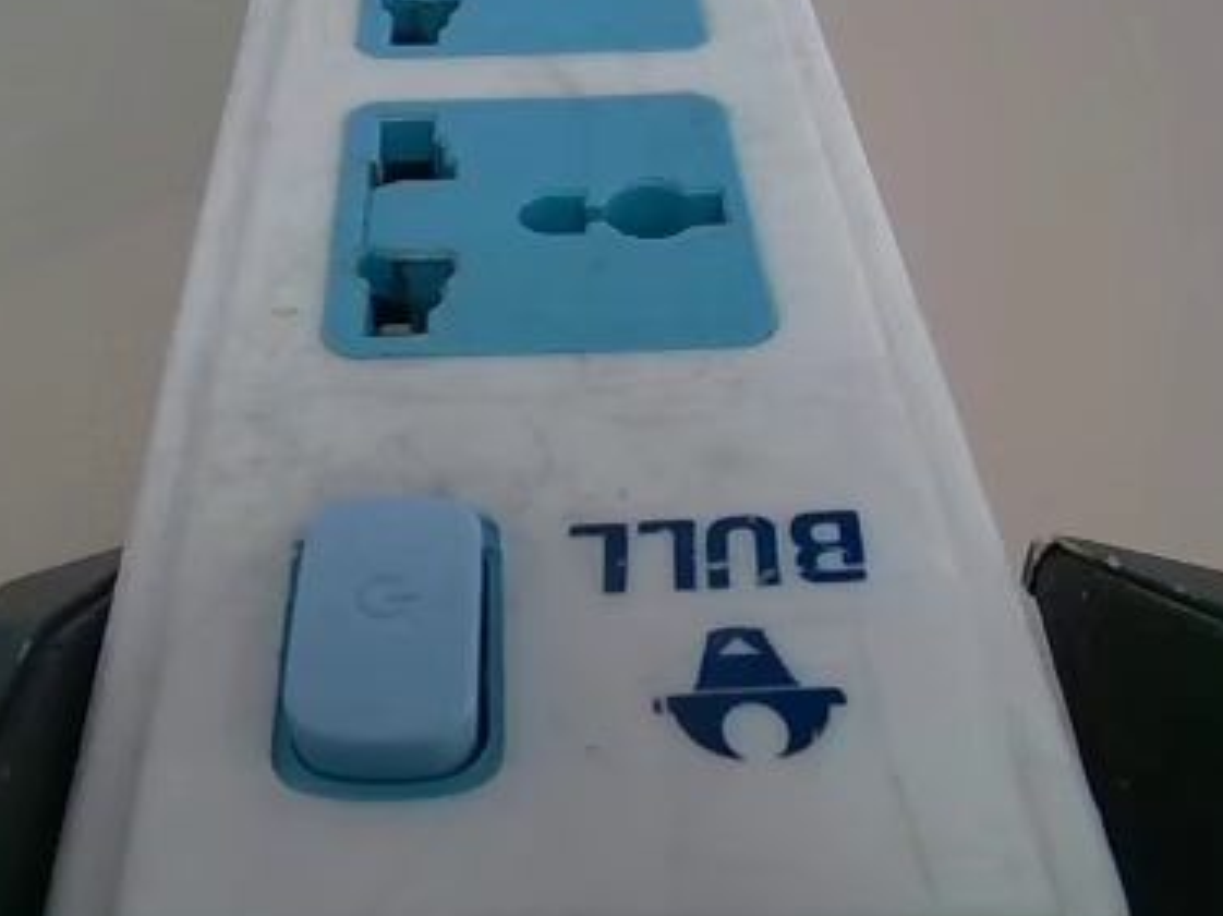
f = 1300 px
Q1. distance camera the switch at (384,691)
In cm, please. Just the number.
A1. 6.5

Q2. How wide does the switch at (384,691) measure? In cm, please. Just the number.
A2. 1.0

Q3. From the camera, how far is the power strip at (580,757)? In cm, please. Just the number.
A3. 6.5

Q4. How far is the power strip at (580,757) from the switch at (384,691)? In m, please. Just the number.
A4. 0.010

